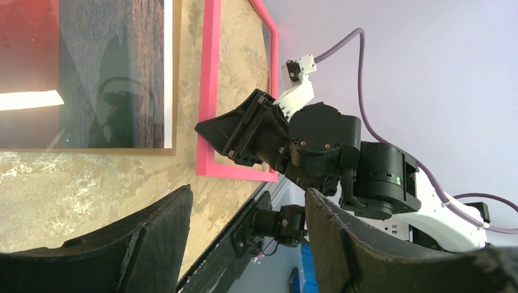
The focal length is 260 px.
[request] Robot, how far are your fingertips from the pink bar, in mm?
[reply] 267
